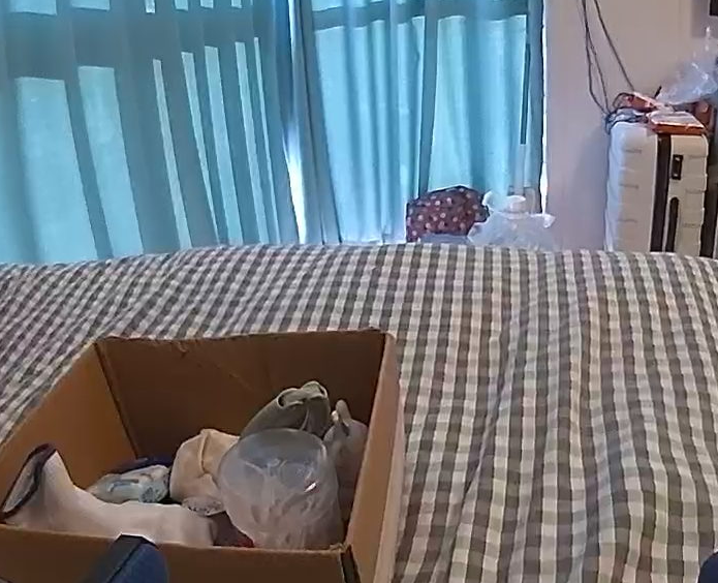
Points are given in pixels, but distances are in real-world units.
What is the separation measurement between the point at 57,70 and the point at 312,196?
1.39m

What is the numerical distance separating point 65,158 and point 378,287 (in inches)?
34.91

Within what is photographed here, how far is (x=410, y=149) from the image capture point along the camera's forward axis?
2363 mm

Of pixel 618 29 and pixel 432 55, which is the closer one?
pixel 618 29

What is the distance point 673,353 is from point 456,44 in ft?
6.50

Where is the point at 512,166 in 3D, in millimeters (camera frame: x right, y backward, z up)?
(567, -2318, 474)

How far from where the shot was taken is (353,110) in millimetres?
2333

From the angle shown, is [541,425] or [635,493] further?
[541,425]

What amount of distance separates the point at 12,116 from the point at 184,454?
958 mm

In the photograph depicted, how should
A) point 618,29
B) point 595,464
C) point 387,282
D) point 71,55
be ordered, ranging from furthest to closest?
point 618,29 → point 71,55 → point 387,282 → point 595,464

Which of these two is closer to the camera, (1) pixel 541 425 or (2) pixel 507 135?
(1) pixel 541 425

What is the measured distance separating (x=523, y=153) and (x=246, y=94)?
3.351ft

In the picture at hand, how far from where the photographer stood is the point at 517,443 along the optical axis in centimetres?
41.5

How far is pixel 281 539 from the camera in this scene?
30.7 centimetres

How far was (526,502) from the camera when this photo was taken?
369 mm

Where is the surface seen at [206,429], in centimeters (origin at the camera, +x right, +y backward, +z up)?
(-10.2, -40.7, -8.9)

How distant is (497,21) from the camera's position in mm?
2118

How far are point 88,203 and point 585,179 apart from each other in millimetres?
1634

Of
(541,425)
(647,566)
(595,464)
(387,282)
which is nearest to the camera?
(647,566)

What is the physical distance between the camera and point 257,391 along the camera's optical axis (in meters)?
0.42

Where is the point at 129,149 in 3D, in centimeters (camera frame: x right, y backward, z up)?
(-53.2, -138.6, 33.3)

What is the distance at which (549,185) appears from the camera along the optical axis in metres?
2.20

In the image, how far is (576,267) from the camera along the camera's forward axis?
604 mm
